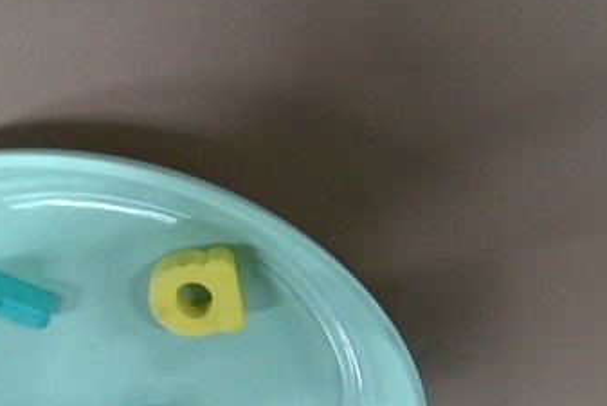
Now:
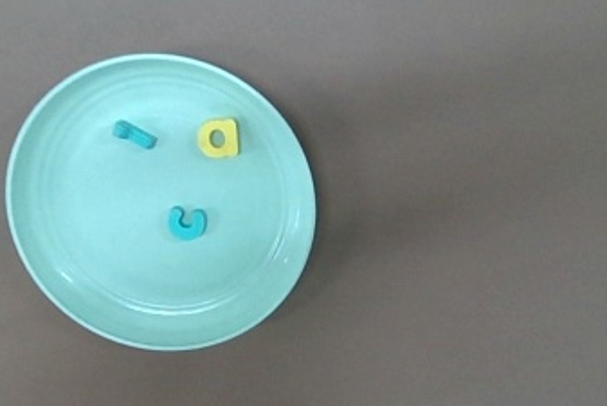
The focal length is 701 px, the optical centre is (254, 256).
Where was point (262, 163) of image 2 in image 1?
[298, 329]
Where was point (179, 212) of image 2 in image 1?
out of view
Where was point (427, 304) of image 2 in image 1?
out of view
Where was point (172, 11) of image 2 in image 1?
[39, 4]
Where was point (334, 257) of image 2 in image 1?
out of view
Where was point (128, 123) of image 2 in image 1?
out of view
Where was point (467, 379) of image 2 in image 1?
out of view
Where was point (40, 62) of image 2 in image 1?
out of view
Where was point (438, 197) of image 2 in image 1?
out of view
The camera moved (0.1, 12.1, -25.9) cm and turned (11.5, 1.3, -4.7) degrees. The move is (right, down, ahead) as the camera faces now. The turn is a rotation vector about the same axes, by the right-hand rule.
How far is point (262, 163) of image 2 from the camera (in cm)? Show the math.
Match in image 1: (298, 329)
Lens distortion: small
With the camera's turn undone = (298, 329) rotated by (-11.5, -1.3, 4.7) degrees = (271, 479)
Parallax in y = 479 − 163 = 316 px
Pixels from centre = 479 − 256 = 223 px
Depth = (focal length × move down − pixels from centre × move ahead) / parallax = (701 × 12.1 − 223 × (-25.9)) / 316 = (8482.1 − (-5775.7)) / 316 = 14257.8 / 316 = 45.1 cm
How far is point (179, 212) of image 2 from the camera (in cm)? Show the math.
Match in image 1: out of view, so can't triangulate
Depth ≈ 45.9 cm
